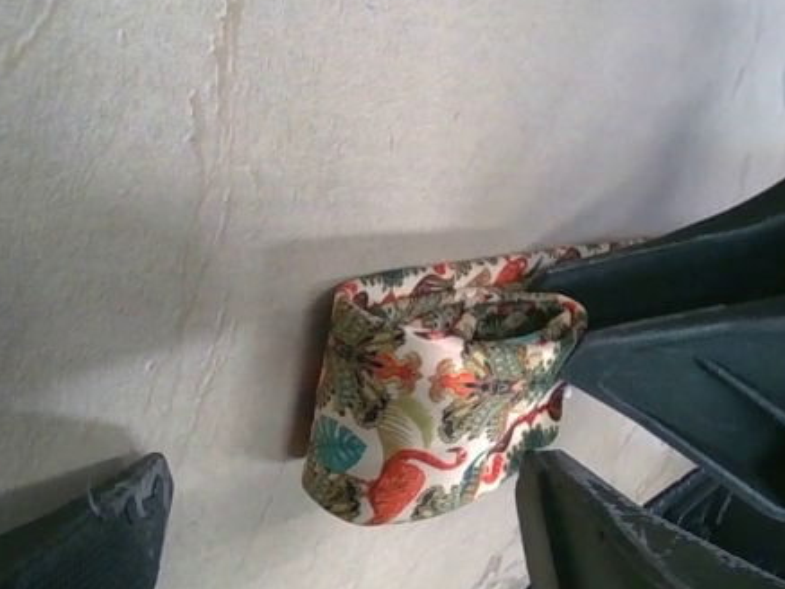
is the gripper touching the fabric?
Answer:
yes, a dark gripper finger is up against the fabric.
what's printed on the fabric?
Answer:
a red flamingo, butterflies and leaves
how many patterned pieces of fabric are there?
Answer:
there's one patterned piece of fabric.
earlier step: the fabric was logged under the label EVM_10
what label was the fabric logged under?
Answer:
EVM_10
